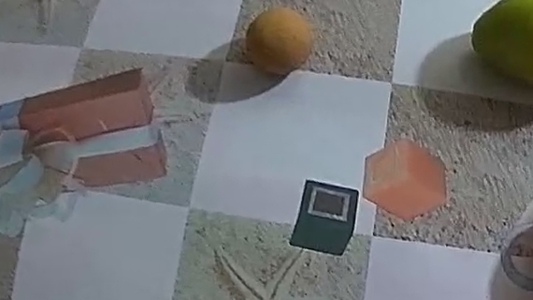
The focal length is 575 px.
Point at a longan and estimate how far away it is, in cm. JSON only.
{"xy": [277, 40], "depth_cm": 20.1}
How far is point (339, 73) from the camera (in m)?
0.219
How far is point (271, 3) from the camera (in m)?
0.229
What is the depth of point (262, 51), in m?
0.202
